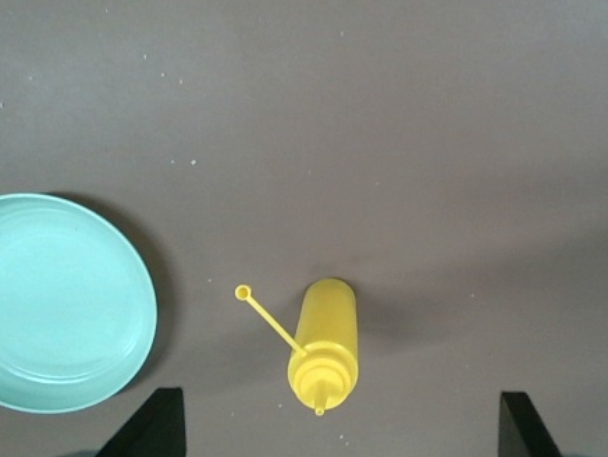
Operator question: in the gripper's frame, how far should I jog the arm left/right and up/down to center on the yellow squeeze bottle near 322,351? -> Left: 2.8 cm; down: 5.9 cm
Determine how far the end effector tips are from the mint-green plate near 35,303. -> 43.8 cm
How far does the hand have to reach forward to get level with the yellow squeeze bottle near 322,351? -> 19.0 cm
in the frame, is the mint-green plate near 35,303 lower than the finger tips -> No
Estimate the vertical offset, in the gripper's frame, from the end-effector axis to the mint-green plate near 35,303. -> Down: 6.3 cm
